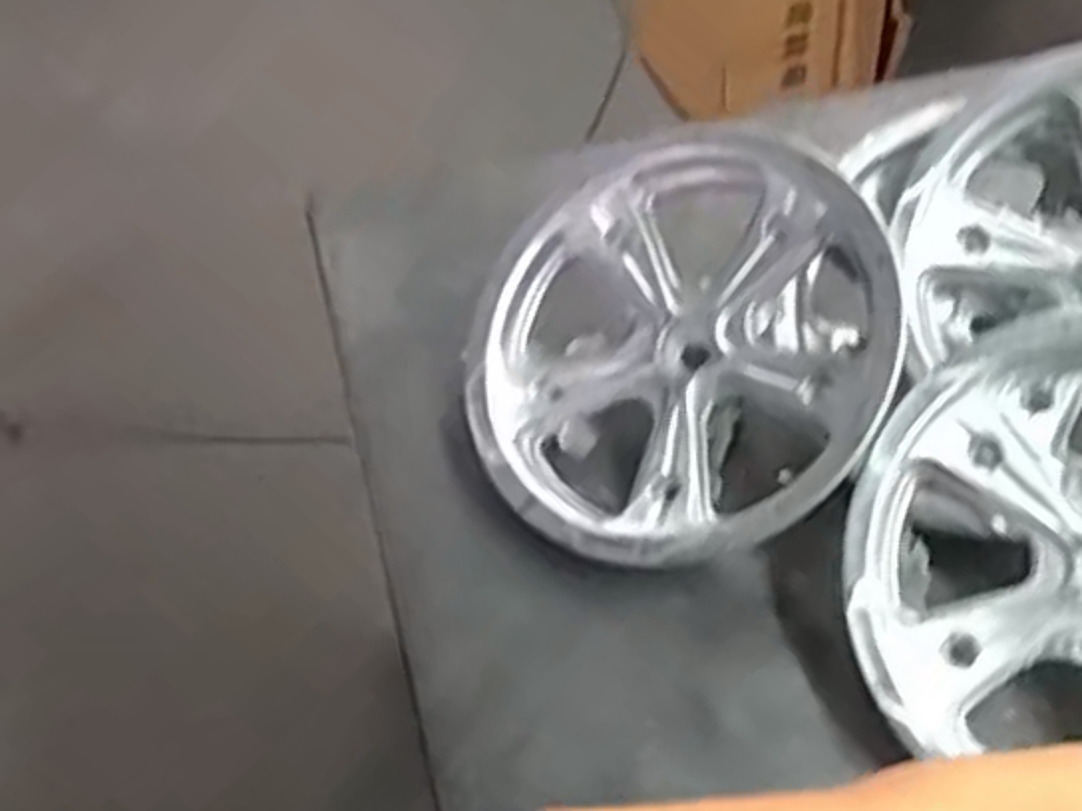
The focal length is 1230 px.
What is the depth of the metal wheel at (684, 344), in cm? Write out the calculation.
Endpoints: (684, 129), (684, 566)
Physical size ≈ 20.7 cm
Apparent size = 566 - 129 = 437 px
Depth = focal length * physical size / apparent size = 1230 * 20.7 / 437 = 58.3 cm
